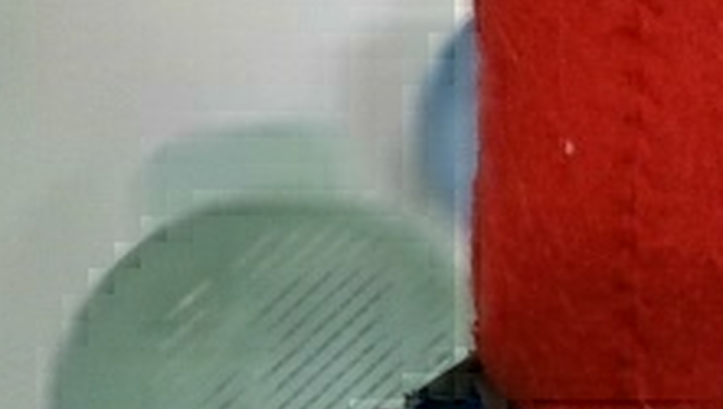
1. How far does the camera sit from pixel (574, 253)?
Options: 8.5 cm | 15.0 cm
15.0 cm
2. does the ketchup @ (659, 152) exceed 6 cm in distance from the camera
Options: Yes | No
Yes
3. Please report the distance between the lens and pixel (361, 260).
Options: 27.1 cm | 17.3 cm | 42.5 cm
42.5 cm
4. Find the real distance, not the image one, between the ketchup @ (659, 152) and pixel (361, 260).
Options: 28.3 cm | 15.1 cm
28.3 cm
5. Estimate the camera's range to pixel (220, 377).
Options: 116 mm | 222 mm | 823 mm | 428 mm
428 mm
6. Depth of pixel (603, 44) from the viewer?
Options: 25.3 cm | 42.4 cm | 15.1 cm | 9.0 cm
15.1 cm
